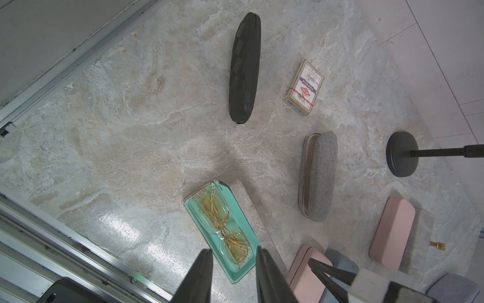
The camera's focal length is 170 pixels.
the grey fabric case z distance from camera: 31 cm
